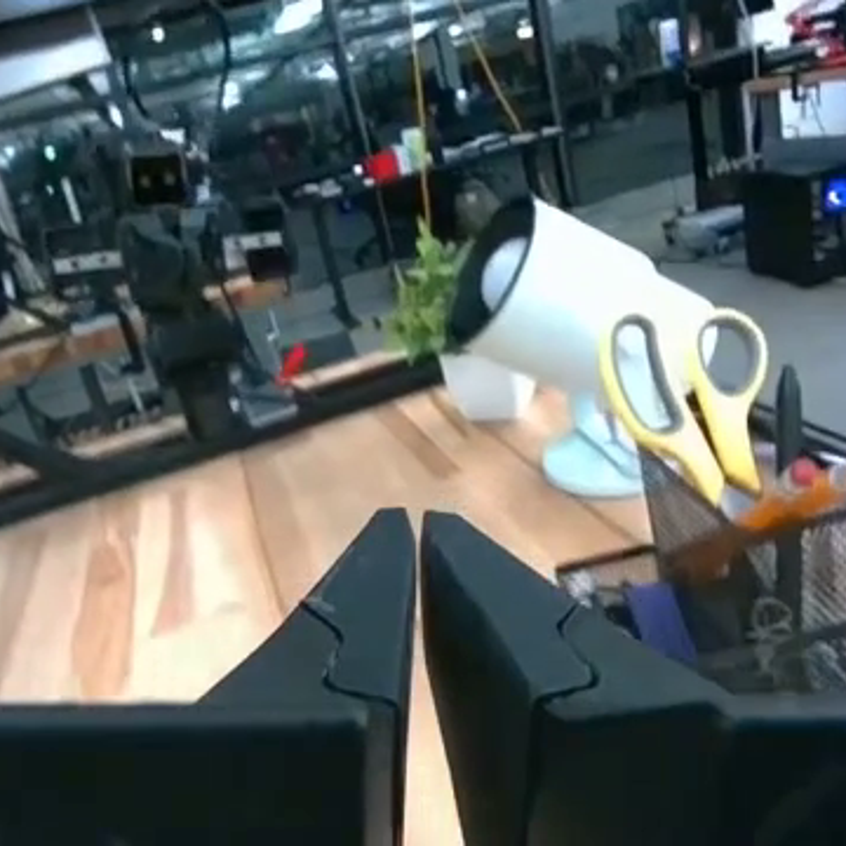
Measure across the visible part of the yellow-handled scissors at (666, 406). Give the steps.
Actual size ~ 6.3 cm
Endpoints: (609, 406), (750, 406)
Size in the image = 750 - 609 = 141 px
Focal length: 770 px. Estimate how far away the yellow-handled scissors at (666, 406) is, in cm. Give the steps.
Distance from the camera = focal length * actual size / size in the image = 770 * 6.3 / 141 = 34.4 cm
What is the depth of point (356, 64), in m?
4.487
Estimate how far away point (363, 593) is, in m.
0.078
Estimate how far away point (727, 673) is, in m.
0.287
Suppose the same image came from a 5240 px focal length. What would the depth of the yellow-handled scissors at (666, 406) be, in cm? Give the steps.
Distance from the camera = focal length * actual size / size in the image = 5240 * 6.3 / 141 = 234.1 cm
